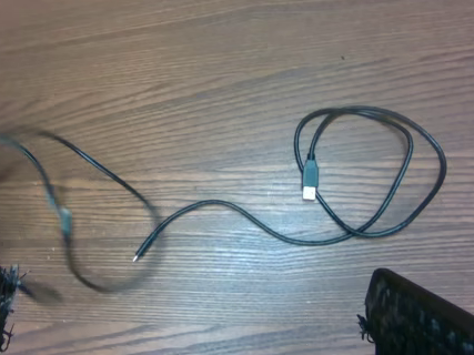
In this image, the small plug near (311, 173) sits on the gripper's right.
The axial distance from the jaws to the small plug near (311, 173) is 26 centimetres.
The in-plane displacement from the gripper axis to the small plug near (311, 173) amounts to 12 centimetres right and 10 centimetres down.
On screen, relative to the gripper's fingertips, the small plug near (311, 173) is higher.
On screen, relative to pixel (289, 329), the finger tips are higher.
